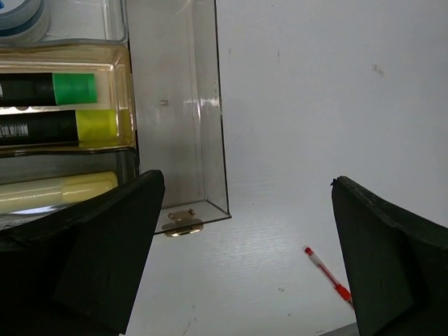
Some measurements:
What's the sideways correction so the jaws line up with the red pen seen at (333, 282)? Answer in cm. Roughly is fine.
Answer:
right 11 centimeters
What's the sideways correction so the jaws line up with the marker seen at (22, 89)? Answer in cm. Roughly is fine.
Answer:
left 19 centimeters
Given the gripper's current pointing direction, how far ahead of the fingertips is the marker seen at (22, 89)? Answer in cm. Roughly is fine.
Answer:
11 centimeters
What's the camera depth reading for the red pen seen at (333, 282)? Answer in cm. Roughly is fine.
Answer:
45 centimeters
